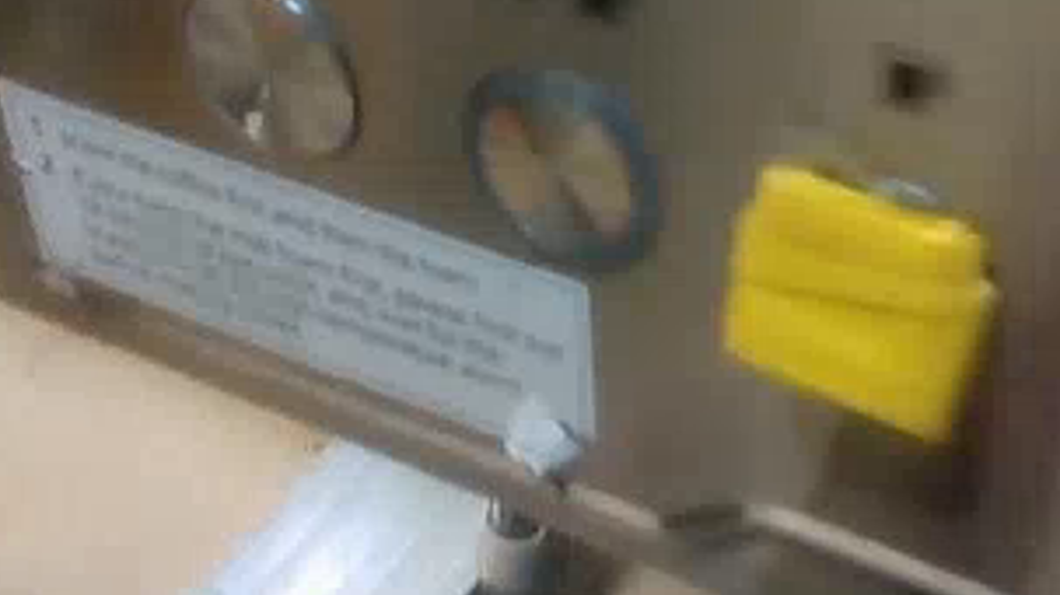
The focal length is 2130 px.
Would swinging the camera right bring the yellow block at (855, 295) closer to the middle of the image?
Answer: yes
If I poke the yellow block at (855, 295) on its right side, will it slide toward the centre of the photo?
Answer: yes
